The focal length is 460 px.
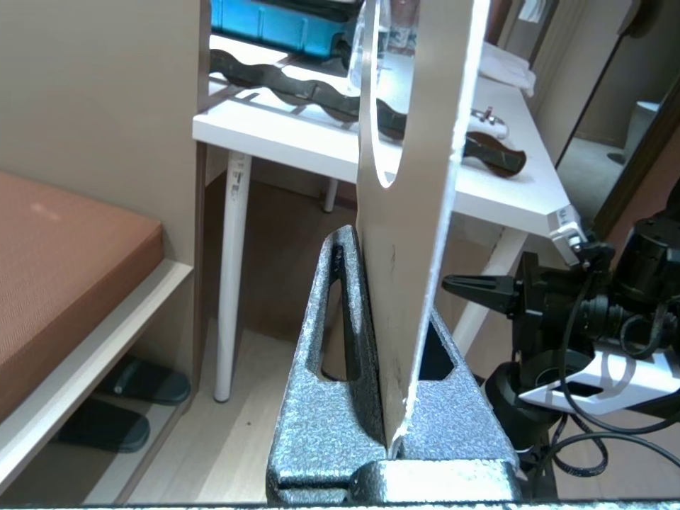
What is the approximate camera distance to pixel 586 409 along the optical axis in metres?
0.453

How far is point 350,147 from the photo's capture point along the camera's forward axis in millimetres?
714

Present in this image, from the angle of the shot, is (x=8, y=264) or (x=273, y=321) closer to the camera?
(x=8, y=264)

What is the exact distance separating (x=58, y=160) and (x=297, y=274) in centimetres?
86.3

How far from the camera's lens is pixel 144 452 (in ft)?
2.937

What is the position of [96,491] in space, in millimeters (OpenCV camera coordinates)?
(-449, 437, 813)

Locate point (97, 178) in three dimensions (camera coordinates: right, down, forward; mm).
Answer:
(-433, -136, 798)

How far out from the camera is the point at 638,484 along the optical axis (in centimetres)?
122.0

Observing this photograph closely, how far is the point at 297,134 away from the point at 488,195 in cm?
29.9

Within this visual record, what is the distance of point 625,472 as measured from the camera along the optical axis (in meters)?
1.237

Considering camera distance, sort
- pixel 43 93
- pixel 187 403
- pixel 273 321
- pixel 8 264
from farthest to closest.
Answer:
pixel 273 321 > pixel 187 403 > pixel 43 93 > pixel 8 264

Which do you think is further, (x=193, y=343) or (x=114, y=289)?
(x=193, y=343)

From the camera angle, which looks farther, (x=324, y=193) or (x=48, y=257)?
(x=324, y=193)

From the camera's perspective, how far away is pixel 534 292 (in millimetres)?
452

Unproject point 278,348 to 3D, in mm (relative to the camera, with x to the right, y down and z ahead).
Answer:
(-176, 260, 1274)

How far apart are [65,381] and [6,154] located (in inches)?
18.97

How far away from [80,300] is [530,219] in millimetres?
640

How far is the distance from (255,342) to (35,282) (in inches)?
28.09

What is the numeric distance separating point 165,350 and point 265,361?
29.9 cm

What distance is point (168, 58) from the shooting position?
0.660 m

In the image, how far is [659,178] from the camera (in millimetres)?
1691

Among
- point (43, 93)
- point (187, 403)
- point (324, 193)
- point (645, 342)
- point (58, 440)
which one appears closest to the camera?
point (645, 342)

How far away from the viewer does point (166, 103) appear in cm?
69.8
